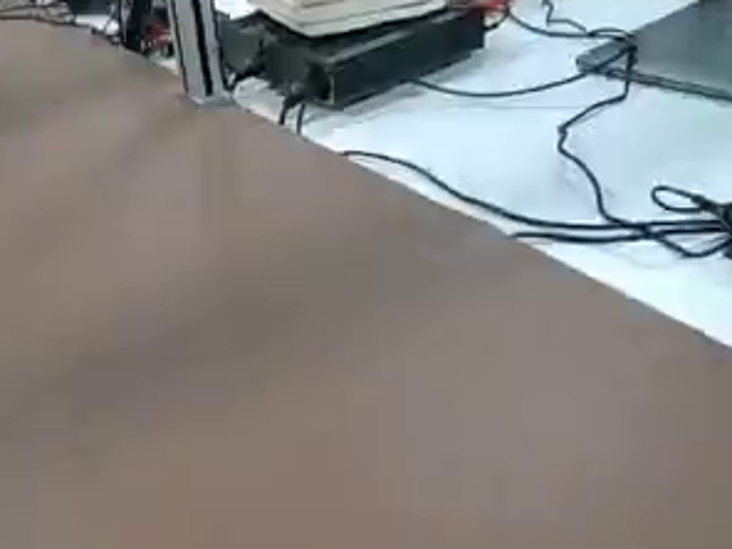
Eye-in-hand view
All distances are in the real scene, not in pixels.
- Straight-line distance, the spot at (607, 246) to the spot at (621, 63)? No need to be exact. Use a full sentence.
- The real-world distance between the spot at (607, 246) and the spot at (621, 63) is approximately 41 cm.
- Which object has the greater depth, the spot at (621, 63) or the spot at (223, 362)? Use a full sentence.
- Between the spot at (223, 362) and the spot at (621, 63), the one that lies farther from the camera is the spot at (621, 63).
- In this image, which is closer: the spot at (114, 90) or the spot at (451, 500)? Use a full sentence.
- The nearer to the camera, of the spot at (114, 90) and the spot at (451, 500), is the spot at (451, 500).
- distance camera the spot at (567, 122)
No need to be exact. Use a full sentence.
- The spot at (567, 122) appears at a camera distance of 99 cm.
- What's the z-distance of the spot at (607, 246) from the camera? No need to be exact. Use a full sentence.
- The range from the camera to the spot at (607, 246) is 77 cm.
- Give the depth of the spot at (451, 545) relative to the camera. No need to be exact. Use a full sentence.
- The range from the camera to the spot at (451, 545) is 50 cm.
